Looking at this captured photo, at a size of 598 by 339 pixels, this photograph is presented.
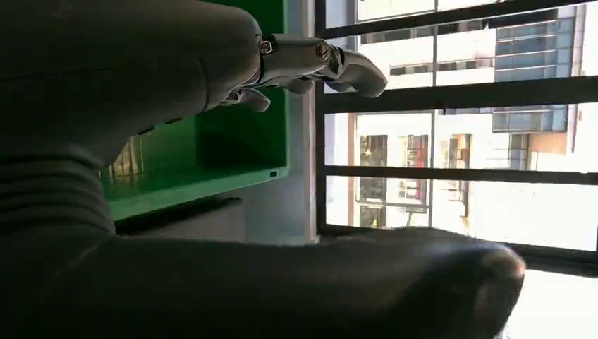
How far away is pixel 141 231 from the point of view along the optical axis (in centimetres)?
28.8

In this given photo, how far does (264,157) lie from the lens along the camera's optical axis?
1.311 ft

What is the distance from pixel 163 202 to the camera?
8.90 inches

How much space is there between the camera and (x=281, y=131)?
15.53 inches

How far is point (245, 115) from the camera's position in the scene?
400 mm

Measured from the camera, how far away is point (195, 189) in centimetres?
25.4

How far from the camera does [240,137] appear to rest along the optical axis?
0.403 metres

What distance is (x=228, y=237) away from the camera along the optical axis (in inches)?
16.57

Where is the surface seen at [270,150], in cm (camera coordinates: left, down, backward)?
(4.3, -2.6, -39.8)

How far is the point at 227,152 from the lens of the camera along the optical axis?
40.7cm

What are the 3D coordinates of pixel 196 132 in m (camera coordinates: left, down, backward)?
(0.138, -0.049, -0.389)
